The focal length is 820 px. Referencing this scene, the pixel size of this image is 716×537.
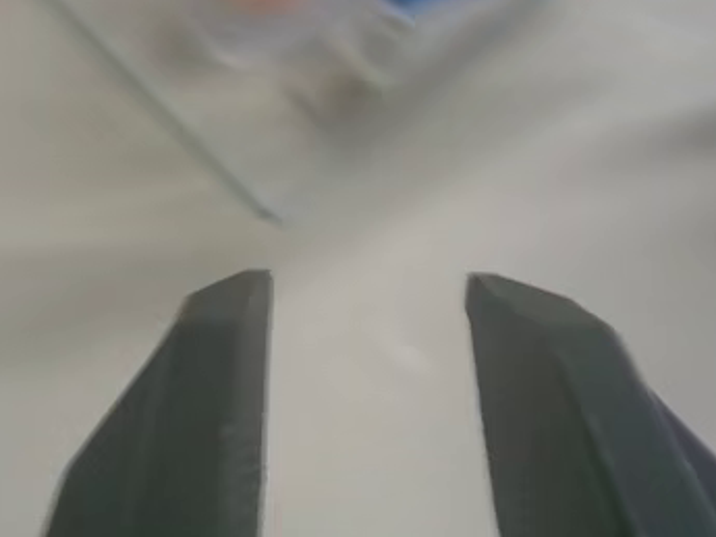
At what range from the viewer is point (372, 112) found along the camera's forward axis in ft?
0.676

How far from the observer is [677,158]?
240 millimetres

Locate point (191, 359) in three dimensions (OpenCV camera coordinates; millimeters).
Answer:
(-15, 8, 73)

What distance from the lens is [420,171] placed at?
203 mm

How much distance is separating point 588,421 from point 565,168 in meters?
0.164

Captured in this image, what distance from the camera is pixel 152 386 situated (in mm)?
71

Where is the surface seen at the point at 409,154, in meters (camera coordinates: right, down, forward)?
(0.013, -0.028, 0.204)

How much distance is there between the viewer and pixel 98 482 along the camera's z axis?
6.4cm

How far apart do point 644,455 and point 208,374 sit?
36mm

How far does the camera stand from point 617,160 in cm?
23.0

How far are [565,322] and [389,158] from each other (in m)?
0.128

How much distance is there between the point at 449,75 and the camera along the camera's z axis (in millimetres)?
223

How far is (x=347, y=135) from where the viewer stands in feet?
0.657

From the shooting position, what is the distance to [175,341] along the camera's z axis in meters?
0.077

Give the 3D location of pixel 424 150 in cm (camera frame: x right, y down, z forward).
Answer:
(1.7, -3.0, 20.7)
